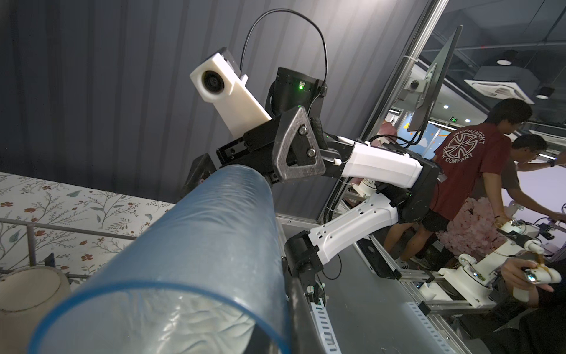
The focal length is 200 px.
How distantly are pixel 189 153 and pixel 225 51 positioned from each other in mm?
464

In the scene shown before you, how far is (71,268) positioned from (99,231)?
0.304ft

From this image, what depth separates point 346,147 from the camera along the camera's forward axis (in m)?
0.321

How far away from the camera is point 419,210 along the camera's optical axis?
1.374ft

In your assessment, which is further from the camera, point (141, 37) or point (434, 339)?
point (434, 339)

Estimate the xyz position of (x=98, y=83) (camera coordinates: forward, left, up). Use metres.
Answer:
(0.473, 0.442, 0.209)

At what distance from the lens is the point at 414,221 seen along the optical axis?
429 mm

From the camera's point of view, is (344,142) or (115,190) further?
(115,190)

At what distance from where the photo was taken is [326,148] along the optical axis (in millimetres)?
305

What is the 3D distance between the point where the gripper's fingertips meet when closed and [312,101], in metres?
0.238

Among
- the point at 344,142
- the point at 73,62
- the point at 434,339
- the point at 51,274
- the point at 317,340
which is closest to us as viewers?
the point at 317,340

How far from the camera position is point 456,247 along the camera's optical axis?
1891mm

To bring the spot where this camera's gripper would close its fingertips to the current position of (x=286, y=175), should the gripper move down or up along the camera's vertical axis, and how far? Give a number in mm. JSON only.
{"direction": "up", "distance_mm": 52}

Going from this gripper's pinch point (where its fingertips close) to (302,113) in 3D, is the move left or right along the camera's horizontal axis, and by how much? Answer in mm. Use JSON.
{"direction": "right", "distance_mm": 19}

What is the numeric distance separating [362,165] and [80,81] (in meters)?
0.654

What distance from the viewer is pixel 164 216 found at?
3.13 inches

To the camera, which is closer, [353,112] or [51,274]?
[51,274]

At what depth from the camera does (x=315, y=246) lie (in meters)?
0.426

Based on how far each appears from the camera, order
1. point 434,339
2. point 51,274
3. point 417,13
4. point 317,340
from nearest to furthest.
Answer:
point 317,340, point 51,274, point 434,339, point 417,13

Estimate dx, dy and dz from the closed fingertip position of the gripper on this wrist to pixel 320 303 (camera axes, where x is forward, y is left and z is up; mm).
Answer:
(411, -96, -250)

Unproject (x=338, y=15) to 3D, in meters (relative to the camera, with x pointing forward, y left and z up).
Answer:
(0.534, -0.148, 0.407)

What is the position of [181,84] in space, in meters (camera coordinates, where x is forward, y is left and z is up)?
(0.514, 0.263, 0.224)

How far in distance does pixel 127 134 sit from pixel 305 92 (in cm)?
52.6

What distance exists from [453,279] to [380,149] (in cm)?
79.4

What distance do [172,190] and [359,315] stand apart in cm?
64.0

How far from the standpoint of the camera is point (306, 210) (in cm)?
81.2

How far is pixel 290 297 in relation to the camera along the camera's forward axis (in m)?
0.079
